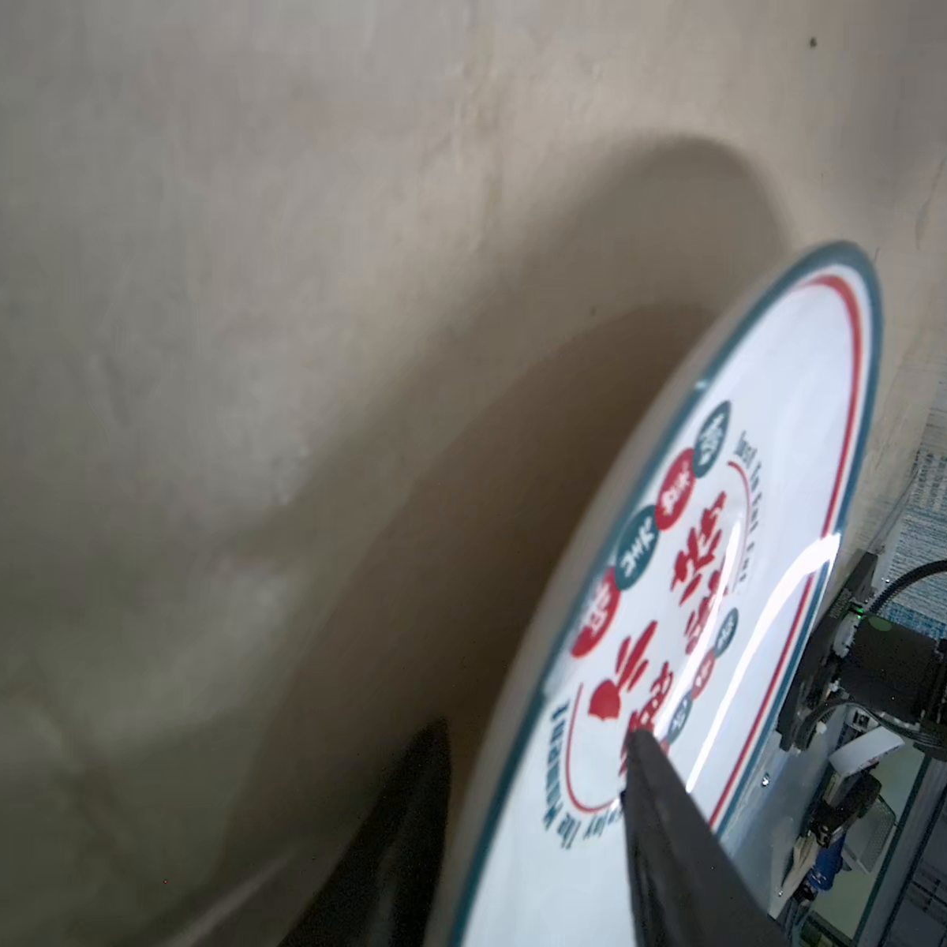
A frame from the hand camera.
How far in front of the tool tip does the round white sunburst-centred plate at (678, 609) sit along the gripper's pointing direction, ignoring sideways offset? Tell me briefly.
Something like 3.8 cm.
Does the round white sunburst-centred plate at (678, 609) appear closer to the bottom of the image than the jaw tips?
No.
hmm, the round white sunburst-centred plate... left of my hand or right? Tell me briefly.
My answer: right.
